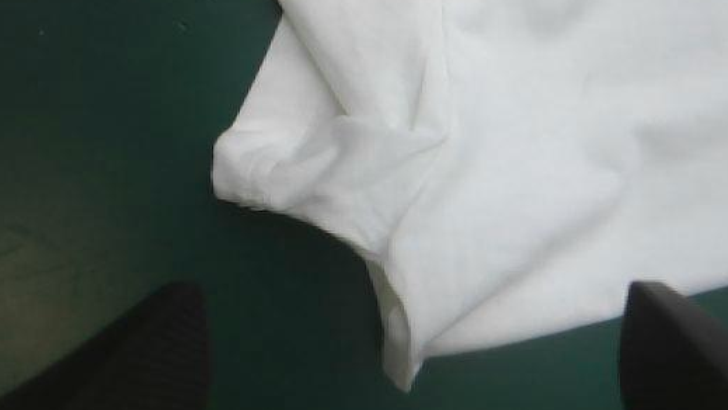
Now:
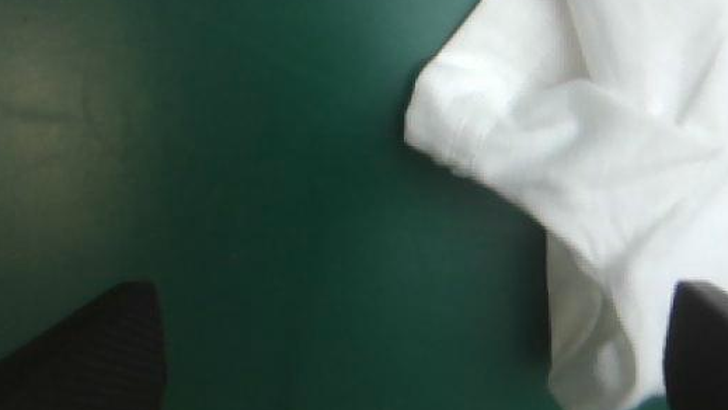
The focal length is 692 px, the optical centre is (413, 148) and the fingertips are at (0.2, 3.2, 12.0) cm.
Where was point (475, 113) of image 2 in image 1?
[261, 160]
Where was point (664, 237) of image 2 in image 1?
[417, 216]
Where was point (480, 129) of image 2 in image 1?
[263, 171]
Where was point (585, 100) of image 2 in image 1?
[339, 129]
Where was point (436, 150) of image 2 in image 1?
[237, 196]
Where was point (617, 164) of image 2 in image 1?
[366, 168]
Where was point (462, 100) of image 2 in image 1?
[251, 153]
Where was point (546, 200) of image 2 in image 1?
[320, 209]
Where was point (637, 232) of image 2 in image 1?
[396, 216]
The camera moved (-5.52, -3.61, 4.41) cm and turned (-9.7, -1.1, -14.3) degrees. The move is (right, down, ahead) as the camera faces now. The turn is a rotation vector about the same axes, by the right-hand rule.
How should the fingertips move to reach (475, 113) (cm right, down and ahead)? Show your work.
Same point in image 1: (261, 160)
Lens distortion: small
Corrected for the turn = (261, 160) rotated by (9.7, 1.1, 14.3) degrees = (289, 6)
Disparity in x = 289 - 475 = -186 px
Pixels from centre = 289 - 413 = -124 px
Depth = (focal length * move right - pixels from centre * move ahead) / disparity = (692 * (-5.52) - (-124) * 4.41) / (-186) = (-3819.84 - (-546.84)) / (-186) = -3273 / (-186) = 17.6 cm
Right of the camera = (x - centre x) * depth / focal length = (475 - 413) * 17.6 / 692 = 1.6 cm
Down from the camera = (y - centre y) * depth / focal length = (113 - 148) * 17.6 / 692 = -0.9 cm
From the fingertips = (right, down, depth) - fingertips = (1.6, -0.9, 17.6) - (0.2, 3.2, 12.0) = (1.4, -4.1, 5.6) cm
Would closing now pinch that exact spot? no
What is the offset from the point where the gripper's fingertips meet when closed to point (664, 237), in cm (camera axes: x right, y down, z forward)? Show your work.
Same point in image 1: (417, 216)
Lens distortion: small
Corrected for the turn = (417, 216) rotated by (9.7, 1.1, 14.3) degrees = (428, 100)
Disparity in x = 428 - 664 = -236 px
Pixels from centre = 428 - 413 = 15 px
Depth = (focal length * move right - pixels from centre * move ahead) / disparity = (692 * (-5.52) - 15 * 4.41) / (-236) = (-3819.84 - 66.15) / (-236) = -3885.99 / (-236) = 16.5 cm
Right of the camera = (x - centre x) * depth / focal length = (664 - 413) * 16.5 / 692 = 6.0 cm
Down from the camera = (y - centre y) * depth / focal length = (237 - 148) * 16.5 / 692 = 2.1 cm
From the fingertips = (right, down, depth) - fingertips = (6.0, 2.1, 16.5) - (0.2, 3.2, 12.0) = (5.8, -1.1, 4.5) cm
Would closing now pinch that exact spot? no
